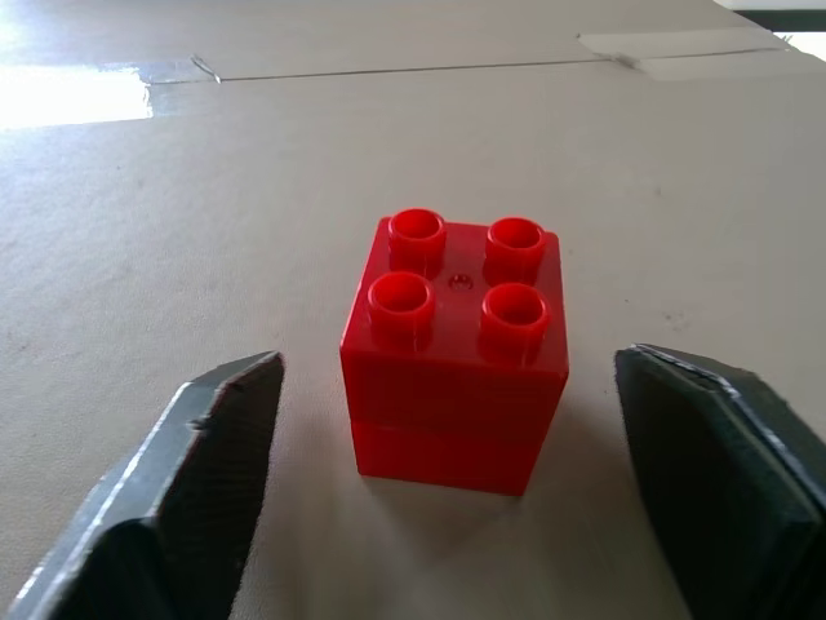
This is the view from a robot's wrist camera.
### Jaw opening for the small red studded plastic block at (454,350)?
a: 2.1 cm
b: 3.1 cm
b: 3.1 cm

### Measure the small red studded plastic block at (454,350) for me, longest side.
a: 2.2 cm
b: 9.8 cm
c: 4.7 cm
c: 4.7 cm

